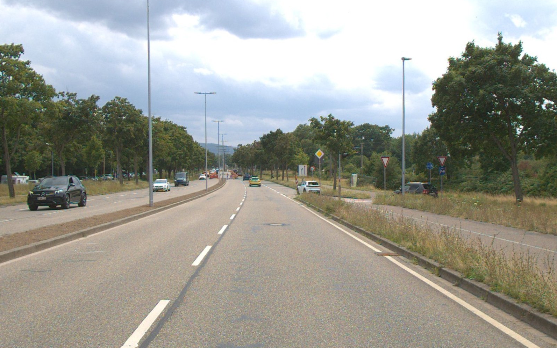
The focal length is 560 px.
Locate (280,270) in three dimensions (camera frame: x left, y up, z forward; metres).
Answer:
(-0.03, -1.56, 9.61)

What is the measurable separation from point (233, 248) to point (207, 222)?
7.25 metres

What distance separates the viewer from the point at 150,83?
28017 millimetres

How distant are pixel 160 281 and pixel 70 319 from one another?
95.3 inches

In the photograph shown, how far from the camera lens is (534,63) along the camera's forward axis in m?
39.4

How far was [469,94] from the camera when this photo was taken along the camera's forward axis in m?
38.4

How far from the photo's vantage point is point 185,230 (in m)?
16.7

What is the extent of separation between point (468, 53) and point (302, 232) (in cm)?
2908

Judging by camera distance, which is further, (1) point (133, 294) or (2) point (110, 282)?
(2) point (110, 282)

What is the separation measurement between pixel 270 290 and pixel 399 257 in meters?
4.36

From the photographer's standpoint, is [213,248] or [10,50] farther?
[10,50]

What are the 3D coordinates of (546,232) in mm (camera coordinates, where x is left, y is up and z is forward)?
(-6734, -1390, 14167)

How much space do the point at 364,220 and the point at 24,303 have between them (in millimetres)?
12470

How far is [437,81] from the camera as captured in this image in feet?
129

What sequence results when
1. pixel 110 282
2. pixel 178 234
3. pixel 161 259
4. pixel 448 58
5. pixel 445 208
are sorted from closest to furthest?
1. pixel 110 282
2. pixel 161 259
3. pixel 178 234
4. pixel 445 208
5. pixel 448 58

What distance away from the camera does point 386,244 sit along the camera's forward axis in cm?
1373

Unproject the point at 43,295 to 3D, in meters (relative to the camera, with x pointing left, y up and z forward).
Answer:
(3.06, -1.51, 7.34)

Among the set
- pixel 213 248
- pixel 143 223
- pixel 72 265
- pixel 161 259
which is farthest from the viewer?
pixel 143 223

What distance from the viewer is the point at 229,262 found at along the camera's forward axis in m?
10.4

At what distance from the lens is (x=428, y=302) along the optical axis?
7.16 m

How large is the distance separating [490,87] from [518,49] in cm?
365

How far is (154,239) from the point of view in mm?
14269

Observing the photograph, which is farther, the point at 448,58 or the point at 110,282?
the point at 448,58
